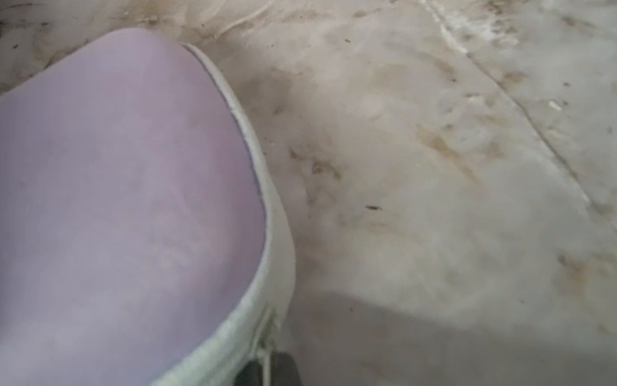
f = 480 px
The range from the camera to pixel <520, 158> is 0.12 m.
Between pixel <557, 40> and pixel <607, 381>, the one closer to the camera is pixel <607, 381>.
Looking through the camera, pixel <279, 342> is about 0.12 m away.
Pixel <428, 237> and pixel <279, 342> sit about 0.04 m from each other.
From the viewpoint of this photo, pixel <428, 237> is 0.12 m away.
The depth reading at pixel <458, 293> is 0.12 m.
